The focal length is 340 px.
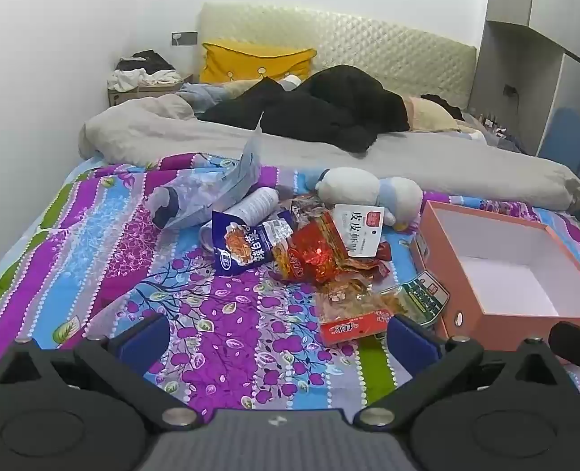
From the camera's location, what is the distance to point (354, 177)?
68.8 centimetres

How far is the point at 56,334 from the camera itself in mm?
378

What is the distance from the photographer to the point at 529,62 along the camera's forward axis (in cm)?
166.5

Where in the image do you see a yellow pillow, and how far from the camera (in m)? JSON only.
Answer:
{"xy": [253, 63], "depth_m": 1.729}

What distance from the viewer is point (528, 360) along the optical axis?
7.6 centimetres

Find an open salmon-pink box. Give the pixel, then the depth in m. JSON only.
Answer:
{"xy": [517, 316], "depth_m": 0.355}

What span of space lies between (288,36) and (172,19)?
2.540ft

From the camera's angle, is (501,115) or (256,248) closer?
(256,248)

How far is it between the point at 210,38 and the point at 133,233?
1690mm

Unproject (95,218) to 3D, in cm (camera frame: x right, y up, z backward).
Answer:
(-40.2, 3.6, -61.2)

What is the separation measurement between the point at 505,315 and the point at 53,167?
1.608m

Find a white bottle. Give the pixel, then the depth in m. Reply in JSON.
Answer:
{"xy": [255, 204], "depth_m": 0.658}

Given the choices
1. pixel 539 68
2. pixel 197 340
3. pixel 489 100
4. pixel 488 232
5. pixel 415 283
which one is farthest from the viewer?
pixel 489 100

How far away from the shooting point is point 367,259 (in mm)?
603

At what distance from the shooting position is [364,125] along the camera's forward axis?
1.065 meters

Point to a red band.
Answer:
[354,327]

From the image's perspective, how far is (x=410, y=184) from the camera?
695 millimetres

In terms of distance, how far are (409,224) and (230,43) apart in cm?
163.2

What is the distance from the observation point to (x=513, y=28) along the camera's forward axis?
1465 millimetres

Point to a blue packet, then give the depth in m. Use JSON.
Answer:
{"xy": [235, 245], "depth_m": 0.571}

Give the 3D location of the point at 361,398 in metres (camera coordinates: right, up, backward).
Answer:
(0.090, -0.203, -0.376)

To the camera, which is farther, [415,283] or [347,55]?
[347,55]

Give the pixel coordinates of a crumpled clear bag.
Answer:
(208,186)
